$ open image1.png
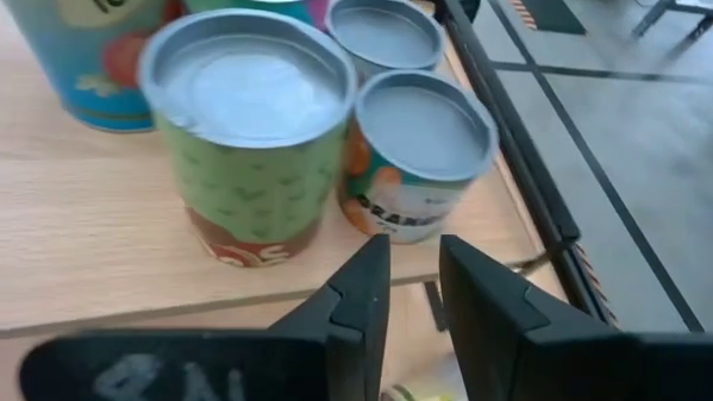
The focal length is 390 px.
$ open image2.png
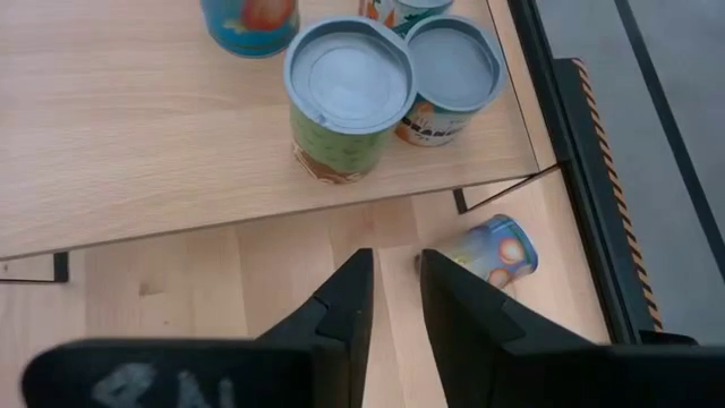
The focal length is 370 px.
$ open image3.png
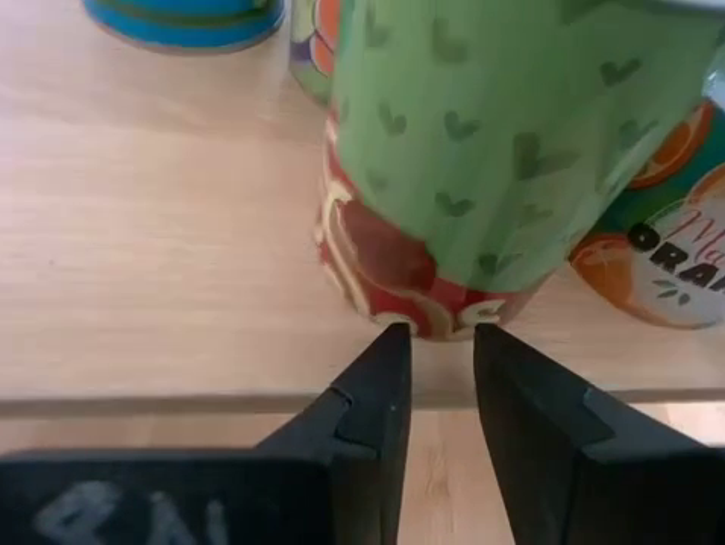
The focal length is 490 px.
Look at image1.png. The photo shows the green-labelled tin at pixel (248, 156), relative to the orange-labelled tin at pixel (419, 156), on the left.
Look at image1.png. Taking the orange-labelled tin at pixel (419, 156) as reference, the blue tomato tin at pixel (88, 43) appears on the left side in the photo.
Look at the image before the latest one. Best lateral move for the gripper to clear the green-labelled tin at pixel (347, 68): right.
